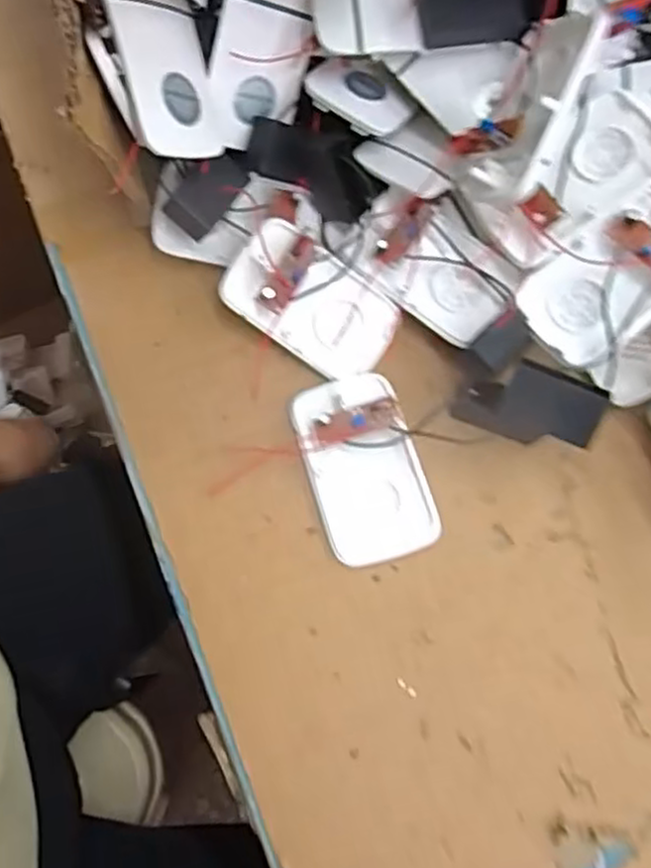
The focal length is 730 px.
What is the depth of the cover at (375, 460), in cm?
38.2
